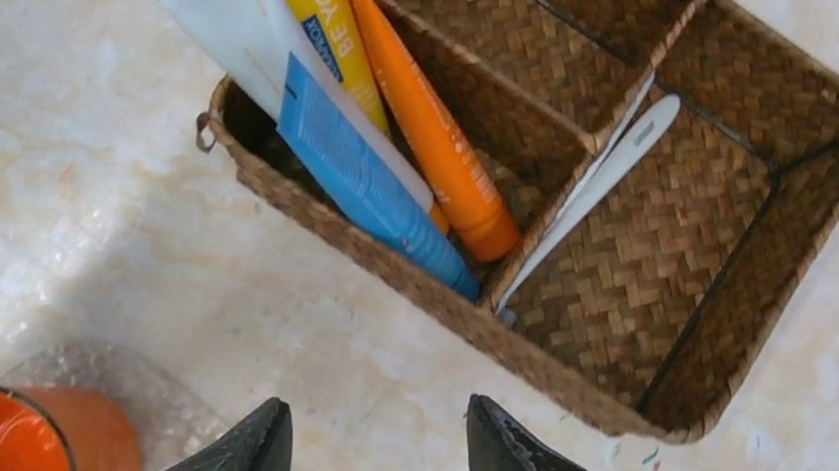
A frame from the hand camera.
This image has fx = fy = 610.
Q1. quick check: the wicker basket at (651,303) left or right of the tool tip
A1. right

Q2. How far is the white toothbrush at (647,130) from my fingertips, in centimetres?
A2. 27.6 cm

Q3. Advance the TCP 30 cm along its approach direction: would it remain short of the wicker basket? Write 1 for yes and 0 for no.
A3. 0

